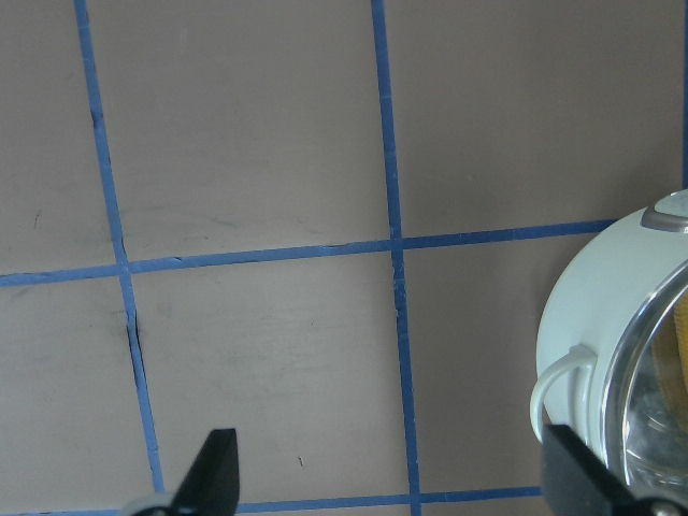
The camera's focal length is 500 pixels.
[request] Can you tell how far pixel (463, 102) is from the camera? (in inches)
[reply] roughly 15.8 in
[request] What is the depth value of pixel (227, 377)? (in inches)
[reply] roughly 17.6 in
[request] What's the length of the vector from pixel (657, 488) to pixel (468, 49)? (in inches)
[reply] roughly 14.2 in
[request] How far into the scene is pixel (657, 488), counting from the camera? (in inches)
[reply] roughly 14.2 in
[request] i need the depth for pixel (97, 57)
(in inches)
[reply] roughly 16.1 in
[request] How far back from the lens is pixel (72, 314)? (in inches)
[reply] roughly 17.5 in
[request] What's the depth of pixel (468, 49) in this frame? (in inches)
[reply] roughly 15.5 in
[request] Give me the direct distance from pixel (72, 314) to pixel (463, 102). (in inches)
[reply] roughly 15.2 in
